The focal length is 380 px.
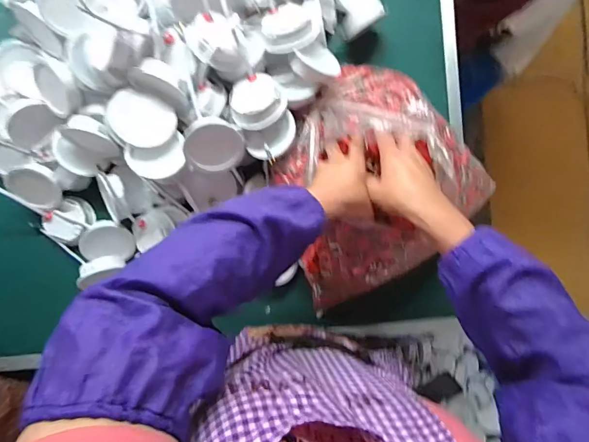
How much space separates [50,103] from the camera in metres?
0.511

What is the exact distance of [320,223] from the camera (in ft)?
1.235

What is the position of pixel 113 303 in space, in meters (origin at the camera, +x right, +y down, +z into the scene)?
(-0.122, 0.056, 0.259)

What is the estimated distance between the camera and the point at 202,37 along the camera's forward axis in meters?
0.449

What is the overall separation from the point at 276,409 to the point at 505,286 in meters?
0.231

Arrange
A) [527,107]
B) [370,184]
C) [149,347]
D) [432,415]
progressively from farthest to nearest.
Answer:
[527,107] → [370,184] → [432,415] → [149,347]

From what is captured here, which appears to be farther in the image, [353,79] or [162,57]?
[353,79]

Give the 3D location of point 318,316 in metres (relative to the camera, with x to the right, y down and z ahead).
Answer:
(0.038, 0.151, 0.605)

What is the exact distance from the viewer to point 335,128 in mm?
510

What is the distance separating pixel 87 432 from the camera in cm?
21.2

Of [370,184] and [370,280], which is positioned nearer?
[370,184]

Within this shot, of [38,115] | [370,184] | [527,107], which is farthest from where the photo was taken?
[527,107]

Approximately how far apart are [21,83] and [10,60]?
0.037m

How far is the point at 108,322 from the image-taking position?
25.1 cm

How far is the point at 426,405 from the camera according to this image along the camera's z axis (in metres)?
0.322

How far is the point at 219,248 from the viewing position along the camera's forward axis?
319 millimetres

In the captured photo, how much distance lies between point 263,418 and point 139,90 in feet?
1.261

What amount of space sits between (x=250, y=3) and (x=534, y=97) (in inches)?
54.54

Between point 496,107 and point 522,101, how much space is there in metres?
0.091

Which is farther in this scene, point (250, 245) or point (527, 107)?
point (527, 107)

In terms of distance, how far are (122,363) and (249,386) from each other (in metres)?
0.111

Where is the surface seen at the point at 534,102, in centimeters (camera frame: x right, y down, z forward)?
(90.5, -44.4, 144.6)

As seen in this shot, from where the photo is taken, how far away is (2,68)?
0.529 metres
